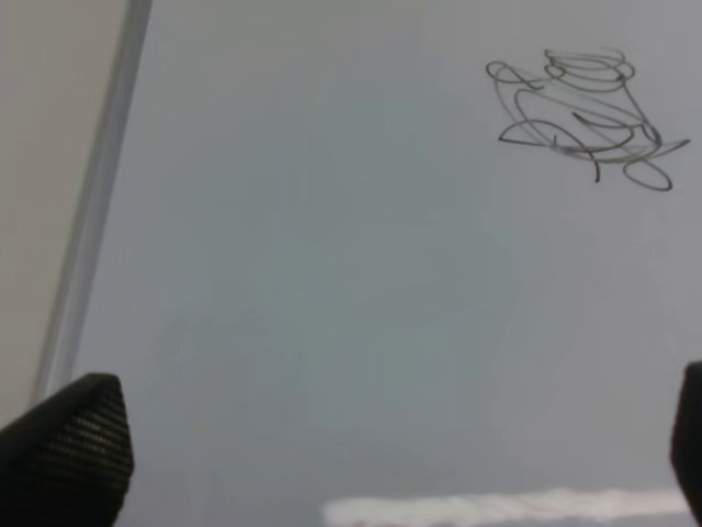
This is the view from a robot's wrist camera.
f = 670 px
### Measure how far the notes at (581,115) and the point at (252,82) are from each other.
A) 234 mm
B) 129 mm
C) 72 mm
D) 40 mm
A)

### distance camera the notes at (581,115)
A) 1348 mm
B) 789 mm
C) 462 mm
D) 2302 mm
C)

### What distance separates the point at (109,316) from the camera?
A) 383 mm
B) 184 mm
A)

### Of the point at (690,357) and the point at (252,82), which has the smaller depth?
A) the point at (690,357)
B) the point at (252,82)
A)

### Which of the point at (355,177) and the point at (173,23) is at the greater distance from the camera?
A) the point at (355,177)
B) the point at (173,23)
B)

